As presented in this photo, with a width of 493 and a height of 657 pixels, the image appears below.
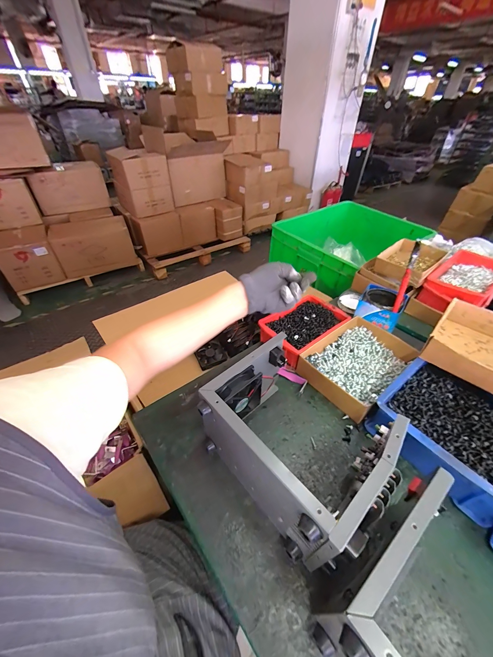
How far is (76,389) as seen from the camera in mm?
270

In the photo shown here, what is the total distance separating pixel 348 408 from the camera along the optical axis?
476 millimetres

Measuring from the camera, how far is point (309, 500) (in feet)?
0.875

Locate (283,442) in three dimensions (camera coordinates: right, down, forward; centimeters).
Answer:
(6.4, 20.0, 45.6)

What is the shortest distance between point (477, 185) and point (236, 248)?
201.1cm

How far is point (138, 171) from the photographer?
1.949 metres

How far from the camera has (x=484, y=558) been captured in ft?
1.139

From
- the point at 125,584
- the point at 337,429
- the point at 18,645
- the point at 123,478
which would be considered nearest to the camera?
the point at 18,645

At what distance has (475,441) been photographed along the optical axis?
0.408 metres

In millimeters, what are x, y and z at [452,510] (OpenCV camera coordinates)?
(304, 270, 384)

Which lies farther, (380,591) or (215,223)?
(215,223)

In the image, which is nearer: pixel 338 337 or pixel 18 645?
pixel 18 645

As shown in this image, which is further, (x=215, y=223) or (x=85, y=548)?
(x=215, y=223)

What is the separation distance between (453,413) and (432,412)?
40 mm

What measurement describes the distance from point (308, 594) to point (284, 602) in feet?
0.103

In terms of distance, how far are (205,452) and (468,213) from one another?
9.181ft

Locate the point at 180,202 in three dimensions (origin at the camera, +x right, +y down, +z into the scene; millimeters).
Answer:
(-579, -1117, 2292)

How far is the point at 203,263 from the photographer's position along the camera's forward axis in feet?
7.899

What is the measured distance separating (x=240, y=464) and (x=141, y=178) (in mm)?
2246

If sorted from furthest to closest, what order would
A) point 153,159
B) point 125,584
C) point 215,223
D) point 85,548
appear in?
point 215,223 > point 153,159 > point 125,584 > point 85,548

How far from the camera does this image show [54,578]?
0.599 ft

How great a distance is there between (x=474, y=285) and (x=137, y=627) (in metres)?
0.900

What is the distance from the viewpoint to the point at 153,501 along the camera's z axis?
1.837 feet
